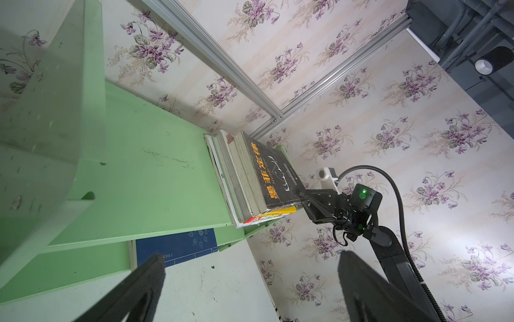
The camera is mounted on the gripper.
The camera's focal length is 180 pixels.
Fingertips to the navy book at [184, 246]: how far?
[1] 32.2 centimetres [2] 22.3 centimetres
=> 1
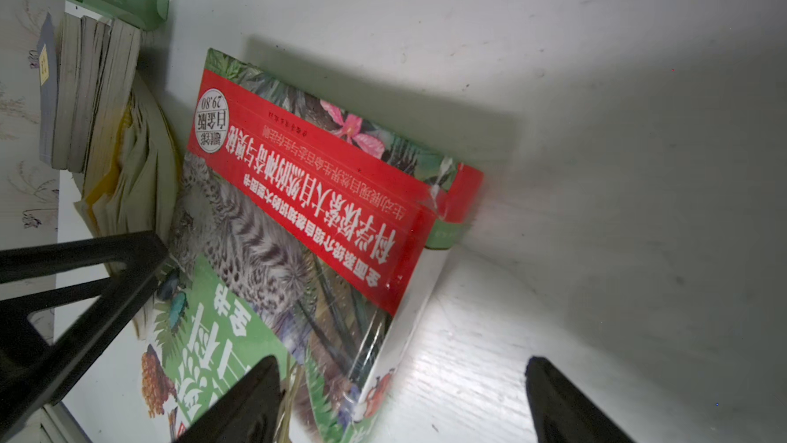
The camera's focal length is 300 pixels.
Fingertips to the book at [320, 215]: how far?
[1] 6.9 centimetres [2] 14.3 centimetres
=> 1
